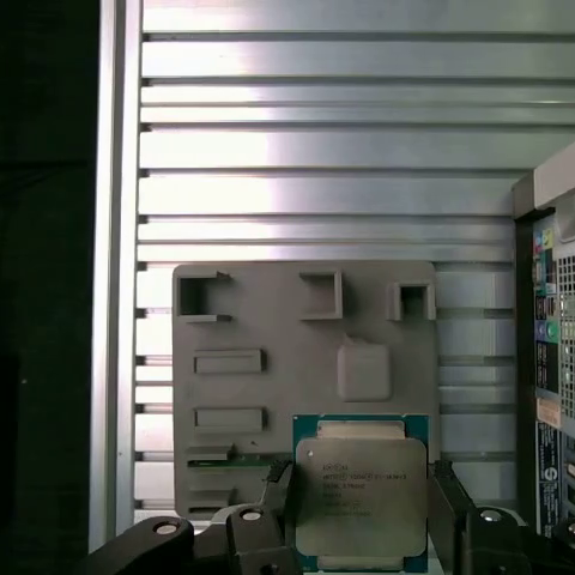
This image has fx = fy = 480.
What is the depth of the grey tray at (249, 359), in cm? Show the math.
Real size ≈ 21.5 cm
Edges: (174, 391), (437, 387)
Size in pixels = √((437 − 174)² + (391 − 387)²) = 263 px
Depth = focal length × real size / size in pixels = 480 × 21.5 / 263 = 39.2 cm
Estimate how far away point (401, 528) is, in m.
0.152
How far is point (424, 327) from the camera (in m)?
0.391
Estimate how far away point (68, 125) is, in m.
1.237
